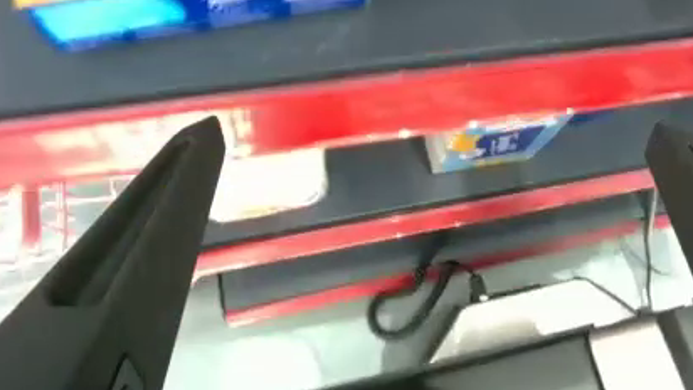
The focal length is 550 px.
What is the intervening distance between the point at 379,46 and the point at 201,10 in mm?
92

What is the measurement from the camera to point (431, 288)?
3.883ft

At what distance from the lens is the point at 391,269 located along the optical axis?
1.099 metres

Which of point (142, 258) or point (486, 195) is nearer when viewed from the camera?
point (142, 258)

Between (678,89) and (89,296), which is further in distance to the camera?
(678,89)

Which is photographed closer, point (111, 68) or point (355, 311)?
point (111, 68)

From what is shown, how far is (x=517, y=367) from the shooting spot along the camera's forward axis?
1.098ft

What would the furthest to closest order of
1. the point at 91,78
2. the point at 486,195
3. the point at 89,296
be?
the point at 486,195, the point at 91,78, the point at 89,296

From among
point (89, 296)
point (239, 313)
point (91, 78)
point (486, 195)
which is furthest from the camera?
point (239, 313)

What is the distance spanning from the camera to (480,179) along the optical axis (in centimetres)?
71.5

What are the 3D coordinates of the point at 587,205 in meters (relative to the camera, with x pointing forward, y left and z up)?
(1.125, -0.510, -0.023)

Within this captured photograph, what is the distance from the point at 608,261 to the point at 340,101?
110.6 cm

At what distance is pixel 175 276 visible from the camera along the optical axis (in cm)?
10.4

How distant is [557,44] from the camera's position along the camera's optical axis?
30.2cm

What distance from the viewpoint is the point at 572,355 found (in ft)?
1.097

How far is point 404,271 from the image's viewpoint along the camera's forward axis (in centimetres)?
110.0

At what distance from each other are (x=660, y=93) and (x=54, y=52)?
35.7cm

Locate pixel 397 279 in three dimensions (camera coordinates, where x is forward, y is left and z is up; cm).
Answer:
(111.9, -10.4, -16.9)

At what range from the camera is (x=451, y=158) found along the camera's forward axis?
0.658m

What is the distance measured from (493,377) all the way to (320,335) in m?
0.908

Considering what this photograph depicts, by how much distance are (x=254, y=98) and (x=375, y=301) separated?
941 millimetres

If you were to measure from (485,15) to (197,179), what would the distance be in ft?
0.778

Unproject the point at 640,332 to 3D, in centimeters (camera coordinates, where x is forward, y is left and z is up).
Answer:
(33.6, -18.4, -8.6)
